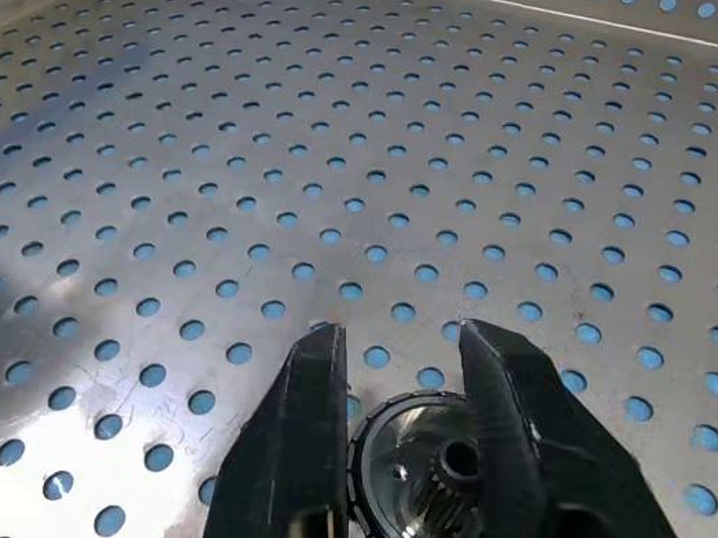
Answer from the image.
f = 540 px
Input: Please compare the surface at (187, 207) and the surface at (360, 364) and say which is nearer to the camera.
Output: the surface at (360, 364)
Input: Please compare the surface at (337, 17) and the surface at (533, 354) and say which is nearer to the camera.
Output: the surface at (533, 354)
Input: Please compare the surface at (698, 338) and the metal roller at (434, 494) and say which is nearer to the camera.
Output: the metal roller at (434, 494)
Input: Please compare the surface at (439, 347) and the surface at (272, 443) and say which is nearer to the camera.
Output: the surface at (272, 443)
Input: What distance separates the metal roller at (434, 494) from the surface at (439, 347)?
Output: 0.061 m
Input: Judging from the image, how far is the surface at (187, 207) from the surface at (360, 364)?
Output: 0.080 m
